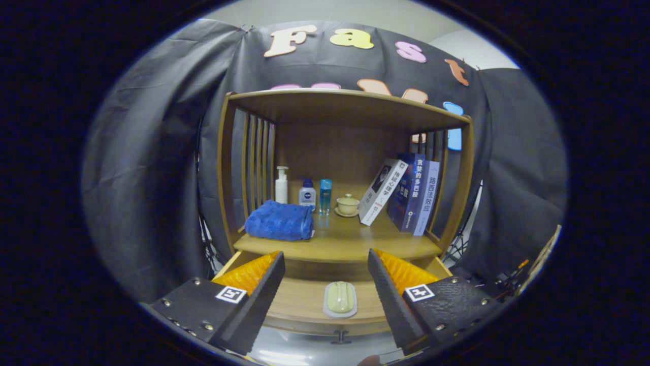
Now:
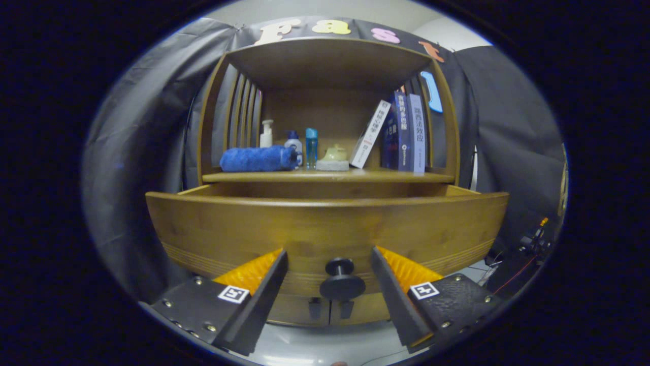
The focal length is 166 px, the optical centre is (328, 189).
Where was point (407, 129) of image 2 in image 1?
[417, 197]
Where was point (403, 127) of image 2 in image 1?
[414, 195]
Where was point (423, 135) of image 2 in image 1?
[430, 205]
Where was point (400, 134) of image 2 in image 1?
[410, 202]
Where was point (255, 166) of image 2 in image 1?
[278, 237]
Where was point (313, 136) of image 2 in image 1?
[327, 188]
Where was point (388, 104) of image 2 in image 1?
[405, 165]
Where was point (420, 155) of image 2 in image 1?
[423, 222]
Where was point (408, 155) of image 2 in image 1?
[412, 220]
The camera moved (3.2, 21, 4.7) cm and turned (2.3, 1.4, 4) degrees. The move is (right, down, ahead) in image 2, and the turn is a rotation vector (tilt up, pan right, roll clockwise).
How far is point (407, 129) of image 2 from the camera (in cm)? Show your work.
Same point in image 1: (417, 197)
Lens distortion: too large to triangulate
Estimated depth ≈ 38.9 cm
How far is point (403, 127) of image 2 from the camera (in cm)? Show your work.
Same point in image 1: (414, 195)
Lens distortion: too large to triangulate
Estimated depth ≈ 38.9 cm
